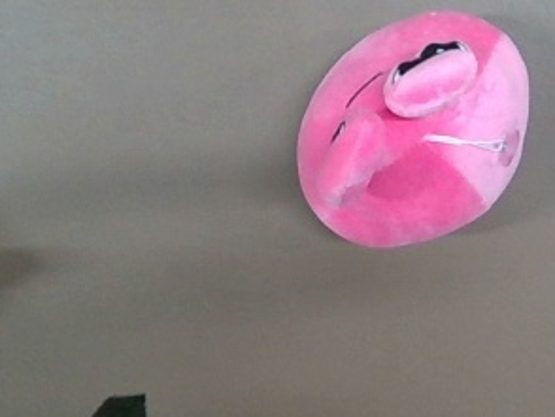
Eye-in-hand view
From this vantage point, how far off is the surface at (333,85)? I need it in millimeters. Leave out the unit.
534

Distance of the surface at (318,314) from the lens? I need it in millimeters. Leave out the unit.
655

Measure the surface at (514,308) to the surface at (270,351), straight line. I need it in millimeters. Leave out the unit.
218

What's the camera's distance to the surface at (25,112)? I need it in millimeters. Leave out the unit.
678

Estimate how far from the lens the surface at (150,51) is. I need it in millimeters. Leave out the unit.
640

